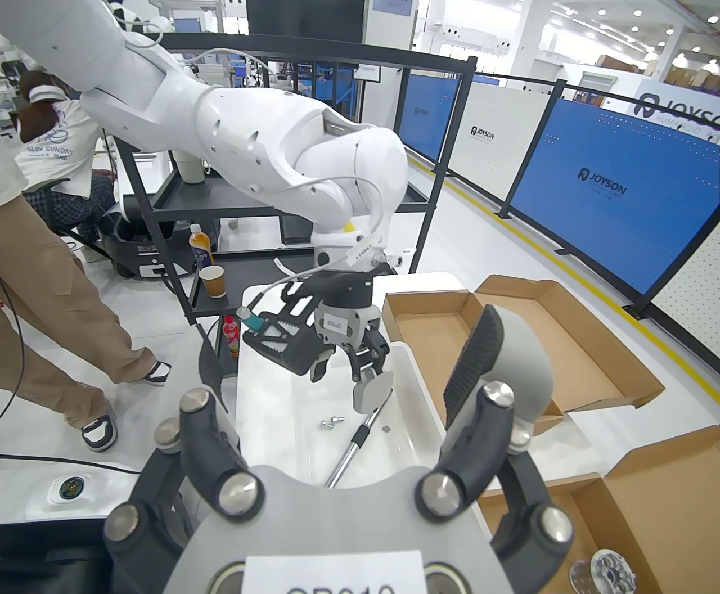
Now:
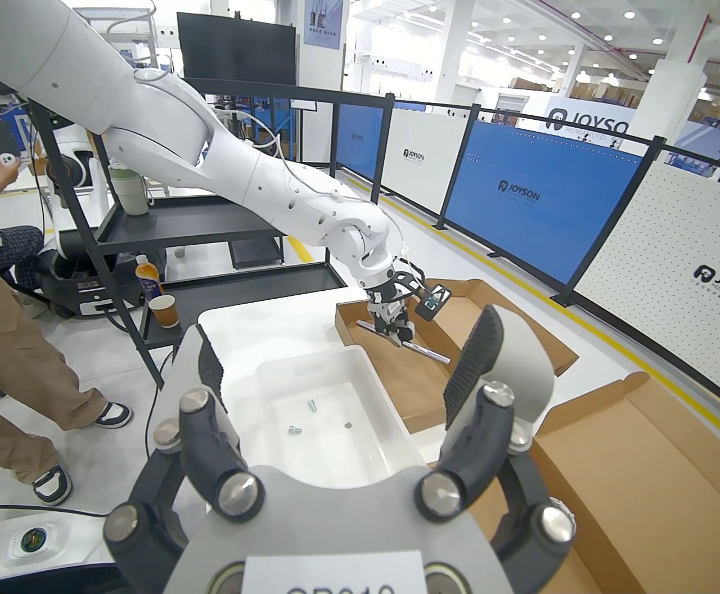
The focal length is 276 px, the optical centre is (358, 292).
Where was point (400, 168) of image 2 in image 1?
[465, 147]
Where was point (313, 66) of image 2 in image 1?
[380, 34]
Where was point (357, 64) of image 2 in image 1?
[427, 33]
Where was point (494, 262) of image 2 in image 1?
[562, 261]
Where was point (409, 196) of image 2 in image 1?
[472, 178]
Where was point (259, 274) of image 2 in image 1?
[304, 251]
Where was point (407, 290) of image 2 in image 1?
moved
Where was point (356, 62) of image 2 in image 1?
[426, 31]
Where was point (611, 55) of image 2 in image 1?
[714, 40]
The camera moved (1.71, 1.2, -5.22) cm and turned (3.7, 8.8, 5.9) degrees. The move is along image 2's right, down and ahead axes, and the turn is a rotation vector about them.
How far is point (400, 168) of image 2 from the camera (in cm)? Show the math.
Same point in image 1: (465, 147)
Lens distortion: small
With the camera's turn undone = (465, 147) rotated by (-3.7, -8.8, -5.9) degrees = (403, 167)
Parallax in x = 403 - 400 = 3 px, too small to triangulate
Depth ≈ 287.7 cm
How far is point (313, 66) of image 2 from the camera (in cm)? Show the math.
Same point in image 1: (380, 34)
Lens distortion: too large to triangulate
Depth ≈ 266.0 cm
